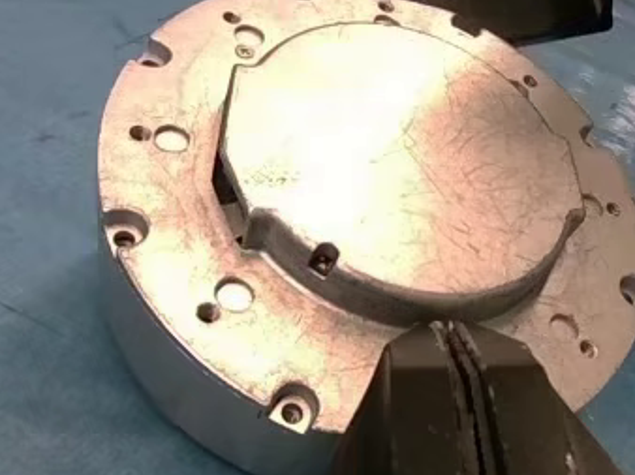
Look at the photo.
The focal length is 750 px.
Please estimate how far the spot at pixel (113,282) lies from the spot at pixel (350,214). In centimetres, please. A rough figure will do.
4 cm.
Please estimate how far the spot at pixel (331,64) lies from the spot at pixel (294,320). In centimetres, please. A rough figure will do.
5 cm.
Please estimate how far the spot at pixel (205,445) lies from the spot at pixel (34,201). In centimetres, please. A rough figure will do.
7 cm.
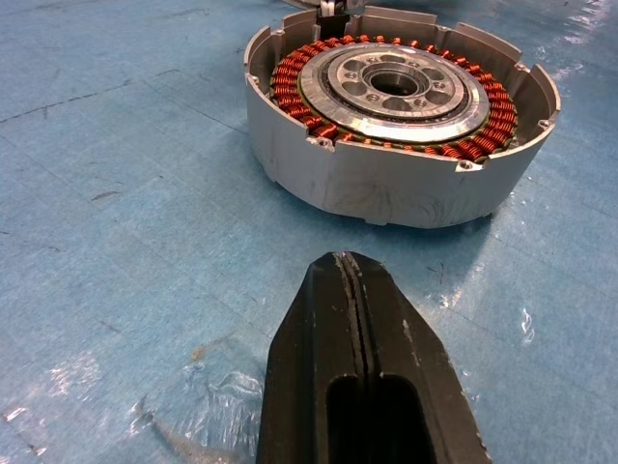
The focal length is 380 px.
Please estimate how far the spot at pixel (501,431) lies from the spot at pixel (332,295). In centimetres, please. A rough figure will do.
5 cm.
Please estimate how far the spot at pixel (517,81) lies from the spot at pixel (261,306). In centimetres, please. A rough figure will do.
12 cm.
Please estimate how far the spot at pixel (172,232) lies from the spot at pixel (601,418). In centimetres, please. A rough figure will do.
12 cm.
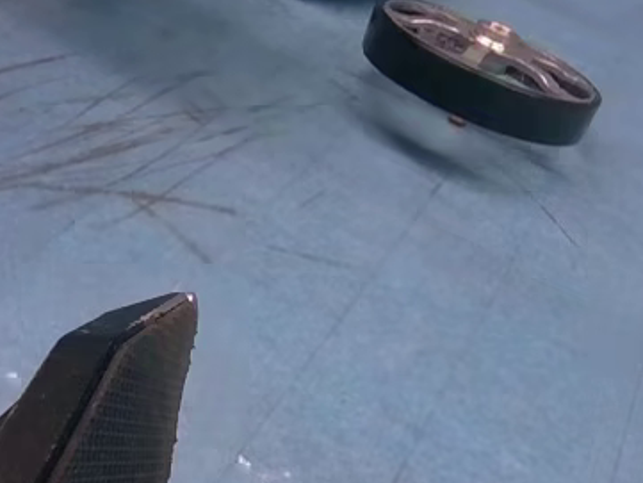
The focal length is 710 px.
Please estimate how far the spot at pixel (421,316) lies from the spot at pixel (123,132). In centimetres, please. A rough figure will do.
11 cm.
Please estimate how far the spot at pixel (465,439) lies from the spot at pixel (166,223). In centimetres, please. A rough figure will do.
10 cm.
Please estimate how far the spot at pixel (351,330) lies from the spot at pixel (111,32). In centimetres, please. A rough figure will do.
14 cm.
